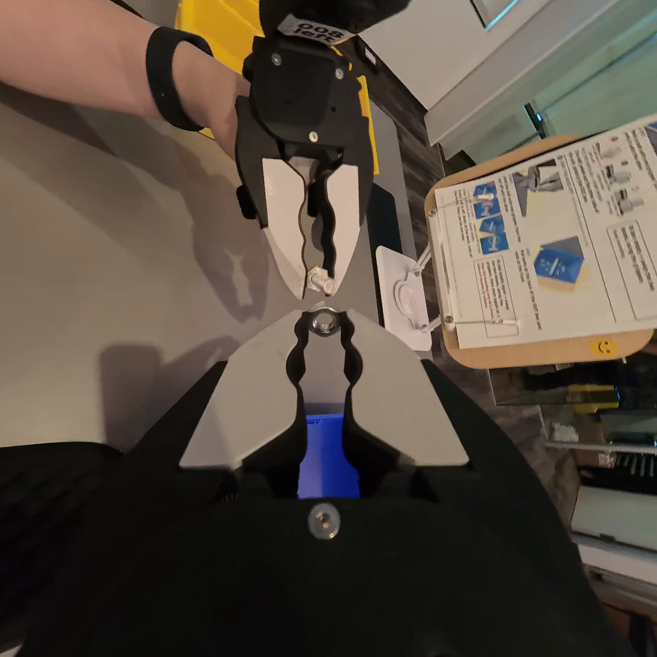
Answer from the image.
Which is farther from the spot the photo was taken from, the bolt located at (322, 281) or the yellow bin located at (221, 33)?

The yellow bin.

how far away is the surface at (232, 96) from the camera in this shot

Roughly 19.9 cm.

How far away does the wooden board located at (548, 351) sit from the point where this was shot?

Roughly 37.5 cm.

Looking at this photo, what's the depth of the surface at (97, 41)?

Roughly 19.7 cm.

Could you figure out which of the surface at (136, 77) and the surface at (285, 402) is farther away?

The surface at (136, 77).

Report the depth value at the surface at (250, 206).

Roughly 19.8 cm.

